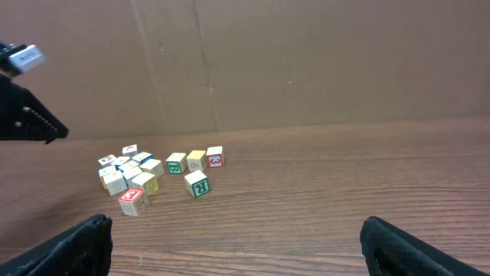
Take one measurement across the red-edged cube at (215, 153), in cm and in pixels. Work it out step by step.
Actual span: about 3.9 cm
Opposite edges: (215, 146), (215, 166)
Span in the image = 166 - 146 = 20 px
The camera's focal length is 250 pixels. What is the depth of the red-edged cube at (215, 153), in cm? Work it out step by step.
Distance = focal length * actual span / span in the image = 250 * 3.9 / 20 = 48.8 cm
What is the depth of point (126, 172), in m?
0.458
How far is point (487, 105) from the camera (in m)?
0.541
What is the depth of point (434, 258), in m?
0.065
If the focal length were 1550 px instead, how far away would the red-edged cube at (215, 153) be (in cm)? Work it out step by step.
Distance = focal length * actual span / span in the image = 1550 * 3.9 / 20 = 302.2 cm
